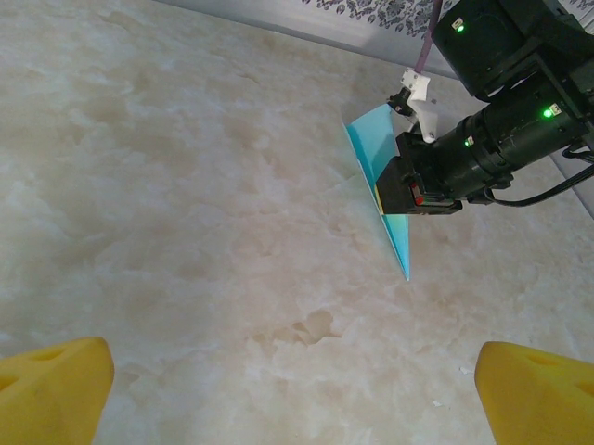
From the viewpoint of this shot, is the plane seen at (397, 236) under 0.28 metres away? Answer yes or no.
No
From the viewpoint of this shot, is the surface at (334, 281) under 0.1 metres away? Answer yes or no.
No
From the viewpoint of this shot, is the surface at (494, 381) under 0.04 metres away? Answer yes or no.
No
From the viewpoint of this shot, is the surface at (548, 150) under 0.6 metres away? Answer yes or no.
Yes
